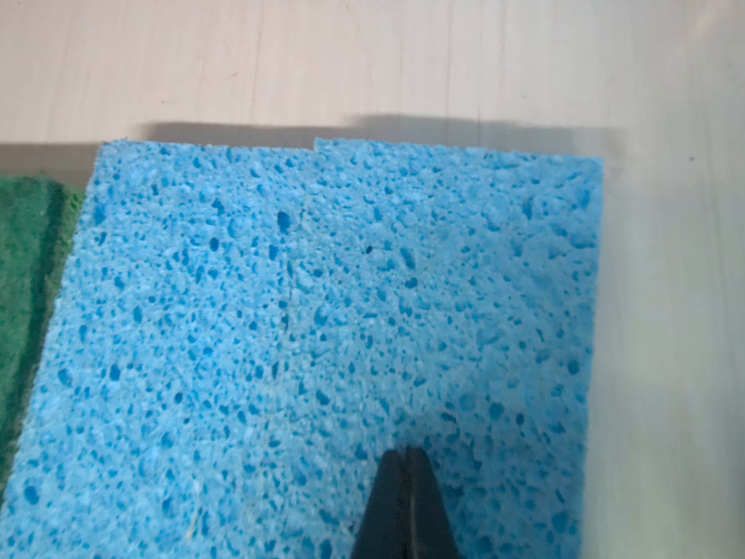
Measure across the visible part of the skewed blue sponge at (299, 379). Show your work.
Physical span: about 14.7 cm
Edges: (42, 363), (585, 397)
Span in the image = sqrt((585 - 42)^2 + (397 - 363)^2) = 544 px
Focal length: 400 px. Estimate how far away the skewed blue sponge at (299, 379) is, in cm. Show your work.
Distance from the camera = focal length * physical span / span in the image = 400 * 14.7 / 544 = 10.8 cm
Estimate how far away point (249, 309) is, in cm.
11.7
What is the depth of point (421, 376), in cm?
10.3
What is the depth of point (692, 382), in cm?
10.5
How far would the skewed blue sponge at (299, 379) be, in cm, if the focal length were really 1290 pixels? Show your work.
Distance from the camera = focal length * physical span / span in the image = 1290 * 14.7 / 544 = 34.9 cm
